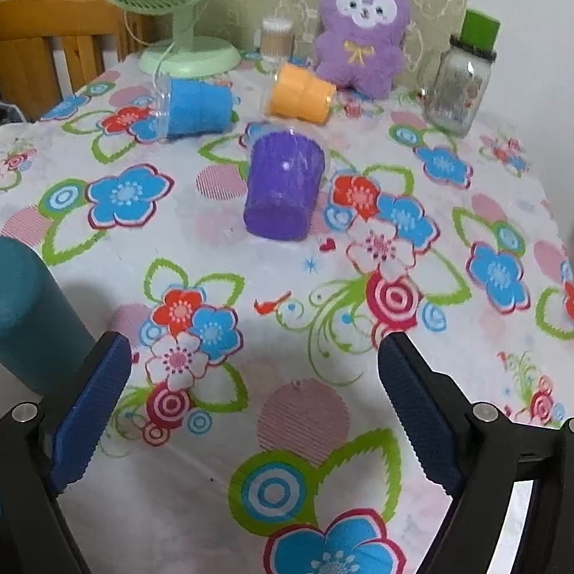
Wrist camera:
Q1. From the image, estimate how long the purple cup really is. Reply in plain English.
A1. A ruler laid along the purple cup would read about 9 centimeters.

Q2. The purple plush toy and the purple cup: which is further from the camera? Reply in plain English.
A2. Comparing how far the purple plush toy and the purple cup are from the camera, the farther is the purple plush toy.

Q3. The purple cup — how wide is it in reality? Reply in plain English.
A3. From the image, the width of the purple cup is estimated at 6 centimeters.

Q4. Quick one: depth of the green lid? Reply in plain English.
A4. In this image, the depth of the green lid is roughly 35 centimeters.

